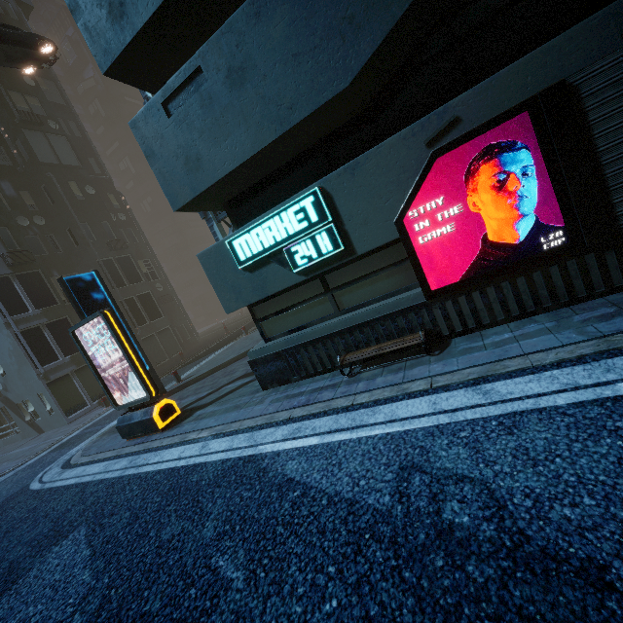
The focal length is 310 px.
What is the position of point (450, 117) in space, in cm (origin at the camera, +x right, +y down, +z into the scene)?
(204, -285, 458)

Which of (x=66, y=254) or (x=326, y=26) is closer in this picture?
(x=326, y=26)

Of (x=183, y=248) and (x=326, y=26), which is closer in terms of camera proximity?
(x=326, y=26)

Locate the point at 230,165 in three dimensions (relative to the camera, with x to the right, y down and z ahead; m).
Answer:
(-1.57, -2.81, 6.02)

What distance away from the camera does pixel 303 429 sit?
4.92 meters

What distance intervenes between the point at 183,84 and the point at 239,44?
4.52ft

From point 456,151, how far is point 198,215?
5713 cm

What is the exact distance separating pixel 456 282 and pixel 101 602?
6.15 meters

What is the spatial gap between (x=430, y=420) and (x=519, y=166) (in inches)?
149

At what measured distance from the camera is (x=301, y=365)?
682cm

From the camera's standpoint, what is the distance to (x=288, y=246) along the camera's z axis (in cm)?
598

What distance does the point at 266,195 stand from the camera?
24.2 ft

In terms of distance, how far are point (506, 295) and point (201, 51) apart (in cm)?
674

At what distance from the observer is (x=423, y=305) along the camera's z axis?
18.0ft

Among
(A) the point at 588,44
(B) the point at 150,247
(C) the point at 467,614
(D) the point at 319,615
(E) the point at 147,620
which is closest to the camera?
(C) the point at 467,614

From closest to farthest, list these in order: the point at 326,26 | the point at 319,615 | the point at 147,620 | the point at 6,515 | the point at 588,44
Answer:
the point at 319,615 < the point at 147,620 < the point at 588,44 < the point at 326,26 < the point at 6,515

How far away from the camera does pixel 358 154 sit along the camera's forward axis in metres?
6.40

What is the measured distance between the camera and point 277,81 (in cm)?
525

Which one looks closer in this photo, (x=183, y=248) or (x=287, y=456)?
(x=287, y=456)

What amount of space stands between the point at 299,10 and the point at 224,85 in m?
1.68

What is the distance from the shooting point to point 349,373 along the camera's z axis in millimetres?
6020

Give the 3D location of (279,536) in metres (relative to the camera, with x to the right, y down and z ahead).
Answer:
(-0.32, 2.25, 3.11)

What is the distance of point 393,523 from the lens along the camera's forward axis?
8.82ft
